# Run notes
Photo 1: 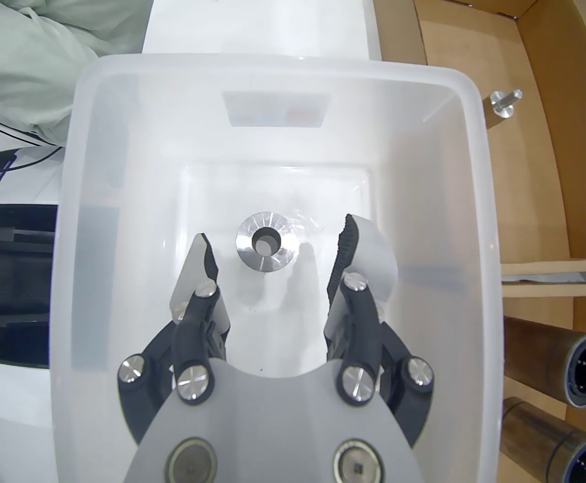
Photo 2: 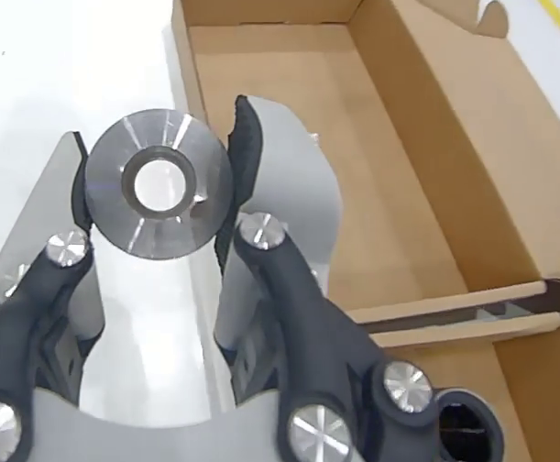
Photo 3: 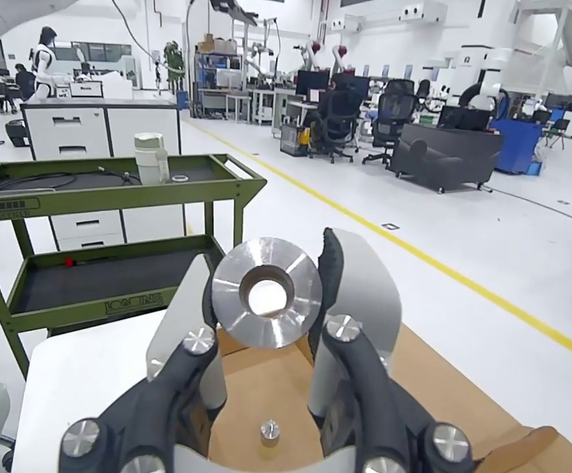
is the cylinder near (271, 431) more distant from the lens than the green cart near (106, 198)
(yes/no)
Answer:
no
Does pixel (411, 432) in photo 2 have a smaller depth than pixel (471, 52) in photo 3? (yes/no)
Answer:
yes
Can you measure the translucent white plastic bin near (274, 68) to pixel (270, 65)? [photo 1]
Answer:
0.2cm
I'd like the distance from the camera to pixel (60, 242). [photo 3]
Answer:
180.0cm
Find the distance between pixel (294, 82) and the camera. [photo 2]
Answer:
44.0cm
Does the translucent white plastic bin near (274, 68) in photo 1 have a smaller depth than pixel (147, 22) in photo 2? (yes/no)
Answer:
yes
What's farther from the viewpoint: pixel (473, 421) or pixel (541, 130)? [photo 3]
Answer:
pixel (541, 130)
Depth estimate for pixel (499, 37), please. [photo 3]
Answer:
554.2cm
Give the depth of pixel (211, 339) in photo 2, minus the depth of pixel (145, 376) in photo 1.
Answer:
26.1cm
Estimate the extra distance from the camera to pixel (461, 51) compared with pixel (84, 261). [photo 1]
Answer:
12.2cm
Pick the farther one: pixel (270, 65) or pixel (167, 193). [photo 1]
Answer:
pixel (167, 193)
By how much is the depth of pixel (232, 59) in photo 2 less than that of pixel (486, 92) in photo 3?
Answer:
288.6cm
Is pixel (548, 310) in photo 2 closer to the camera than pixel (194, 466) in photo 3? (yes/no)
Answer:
no
